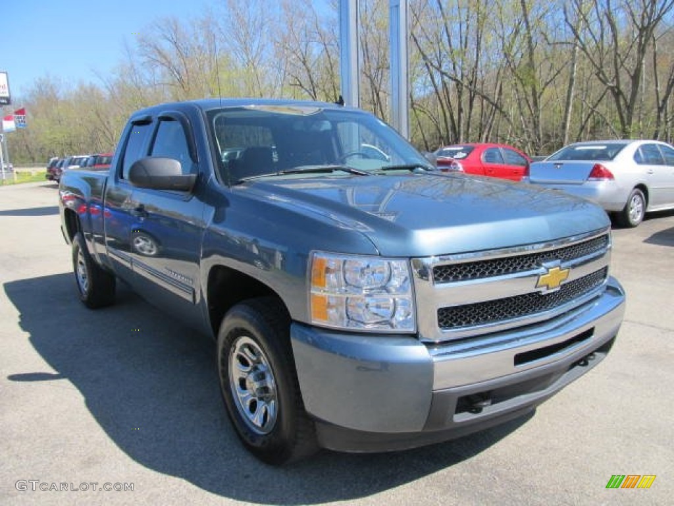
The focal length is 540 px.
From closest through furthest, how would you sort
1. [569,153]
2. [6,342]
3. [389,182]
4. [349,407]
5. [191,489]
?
[349,407]
[191,489]
[389,182]
[6,342]
[569,153]

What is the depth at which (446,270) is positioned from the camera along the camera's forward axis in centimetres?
220

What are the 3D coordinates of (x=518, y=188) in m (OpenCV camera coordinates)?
(1.04, -0.37, 3.08)

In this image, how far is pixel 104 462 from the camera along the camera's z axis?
2820mm

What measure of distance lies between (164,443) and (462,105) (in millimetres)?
32627

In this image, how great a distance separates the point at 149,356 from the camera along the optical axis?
4309 millimetres

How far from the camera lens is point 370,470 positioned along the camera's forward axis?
2.70 m

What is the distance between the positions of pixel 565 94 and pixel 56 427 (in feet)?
118

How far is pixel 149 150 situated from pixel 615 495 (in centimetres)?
375

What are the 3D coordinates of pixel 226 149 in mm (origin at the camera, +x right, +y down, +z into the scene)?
(-678, -634, 3303)

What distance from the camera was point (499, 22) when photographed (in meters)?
27.2

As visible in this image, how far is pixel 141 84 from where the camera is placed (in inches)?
1554

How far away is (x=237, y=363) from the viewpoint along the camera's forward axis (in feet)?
9.53

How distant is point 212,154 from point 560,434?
2.58m

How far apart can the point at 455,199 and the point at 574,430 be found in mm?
1513

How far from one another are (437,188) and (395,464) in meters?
1.48

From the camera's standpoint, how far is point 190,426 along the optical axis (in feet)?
10.4

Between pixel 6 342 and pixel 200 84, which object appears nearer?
pixel 6 342

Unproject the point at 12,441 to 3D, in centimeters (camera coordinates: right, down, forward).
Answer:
(-185, 108, 306)

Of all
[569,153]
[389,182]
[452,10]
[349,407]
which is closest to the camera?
[349,407]

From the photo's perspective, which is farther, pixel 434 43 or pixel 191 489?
pixel 434 43

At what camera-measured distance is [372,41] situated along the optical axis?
3016cm

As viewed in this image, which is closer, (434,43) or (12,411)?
(12,411)
